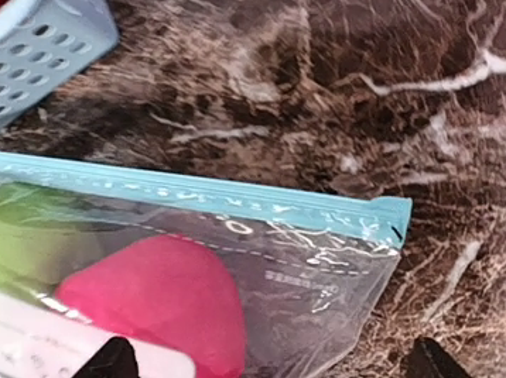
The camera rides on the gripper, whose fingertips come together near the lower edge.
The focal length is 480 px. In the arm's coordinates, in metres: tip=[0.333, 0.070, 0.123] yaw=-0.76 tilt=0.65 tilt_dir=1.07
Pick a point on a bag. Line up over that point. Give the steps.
Bag: at (68, 234)
Spot straight below the gripper: (324, 282)
Offset right in the picture ≈ -0.091 m
Offset up in the picture ≈ 0.022 m
Picture right, in the arm's axes = (cos(yaw), sin(yaw)) = (cos(-0.76), sin(-0.76)) = (0.725, -0.689)
Picture up, in the arm's axes = (-sin(yaw), cos(yaw)) = (0.689, 0.725)
Move = offset right × picture right + offset up × picture up = -0.091 × (0.725, -0.689) + 0.022 × (0.689, 0.725) = (-0.051, 0.079) m
Target = tip + move = (0.333, 0.070) + (-0.051, 0.079) = (0.282, 0.149) m
Length of the move = √((-0.051)² + 0.079²) = 0.094 m
Lined up before moving (within 0.02 m)? 0.094 ≥ 0.02, so no
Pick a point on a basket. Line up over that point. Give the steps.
Basket: at (53, 30)
Spot straight below the gripper: (324, 282)
Offset right in the picture ≈ -0.110 m
Offset up in the picture ≈ 0.109 m
Picture right, in the arm's axes = (cos(yaw), sin(yaw)) = (cos(-0.76), sin(-0.76)) = (0.725, -0.689)
Picture up, in the arm's axes = (-sin(yaw), cos(yaw)) = (0.689, 0.725)
Move = offset right × picture right + offset up × picture up = -0.110 × (0.725, -0.689) + 0.109 × (0.689, 0.725) = (-0.005, 0.155) m
Target = tip + move = (0.333, 0.070) + (-0.005, 0.155) = (0.328, 0.225) m
Length of the move = √((-0.005)² + 0.155²) = 0.155 m
Lined up before moving (within 0.02 m)? 0.155 ≥ 0.02, so no
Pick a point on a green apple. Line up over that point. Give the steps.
Green apple: at (12, 239)
Spot straight below the gripper: (324, 282)
Offset right in the picture ≈ -0.113 m
Offset up in the picture ≈ 0.019 m
Picture right, in the arm's axes = (cos(yaw), sin(yaw)) = (cos(-0.76), sin(-0.76)) = (0.725, -0.689)
Picture up, in the arm's axes = (-sin(yaw), cos(yaw)) = (0.689, 0.725)
Move = offset right × picture right + offset up × picture up = -0.113 × (0.725, -0.689) + 0.019 × (0.689, 0.725) = (-0.069, 0.092) m
Target = tip + move = (0.333, 0.070) + (-0.069, 0.092) = (0.264, 0.162) m
Length of the move = √((-0.069)² + 0.092²) = 0.115 m
Lined up before moving (within 0.02 m)? 0.115 ≥ 0.02, so no
